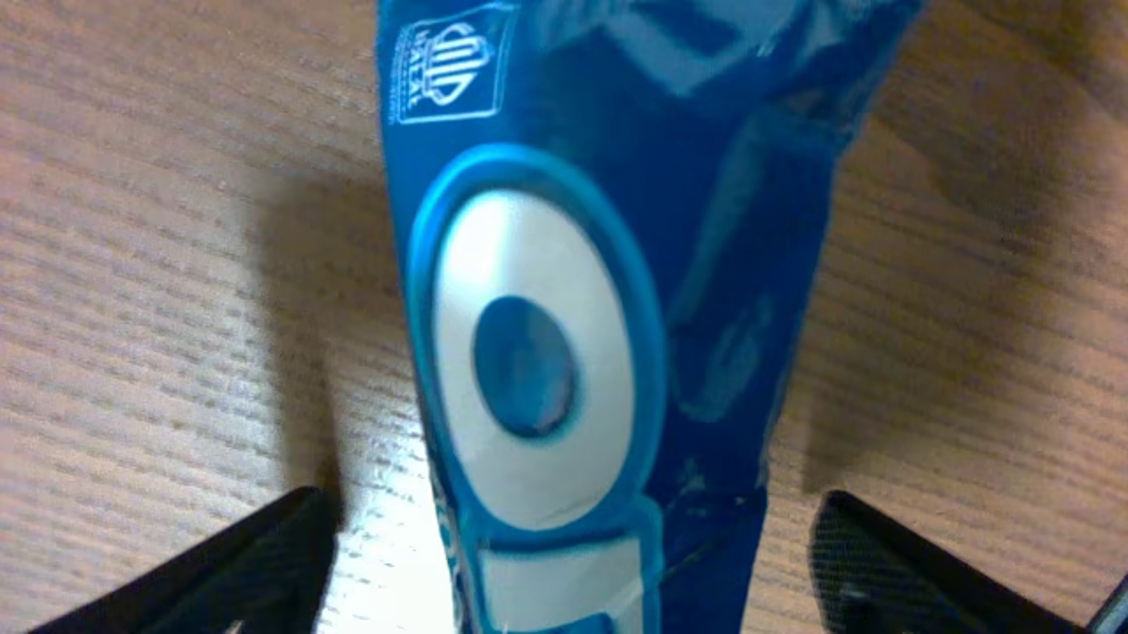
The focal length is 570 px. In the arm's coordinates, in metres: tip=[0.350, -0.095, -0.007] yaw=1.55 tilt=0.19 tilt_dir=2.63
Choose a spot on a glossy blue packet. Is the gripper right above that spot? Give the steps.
Glossy blue packet: pixel (621, 131)
Spot straight below the gripper: (560, 506)
Offset right in the picture ~ 0.002 m
Offset up in the picture ~ 0.061 m
Picture right, in the arm's axes = (cos(yaw), sin(yaw)) = (cos(1.55), sin(1.55)) = (0.021, 1.000)
Picture up, in the arm's axes = (-sin(yaw), cos(yaw)) = (-1.000, 0.021)
Move = offset right * picture right + offset up * picture up = 0.002 * (0.021, 1.000) + 0.061 * (-1.000, 0.021) = (-0.061, 0.003) m
New position = tip + move = (0.350, -0.095) + (-0.061, 0.003) = (0.289, -0.092) m
Distance to move = sqrt((-0.061)**2 + 0.003**2) = 0.061 m
Lined up (within 0.02 m)? 0.061 >= 0.02, so no
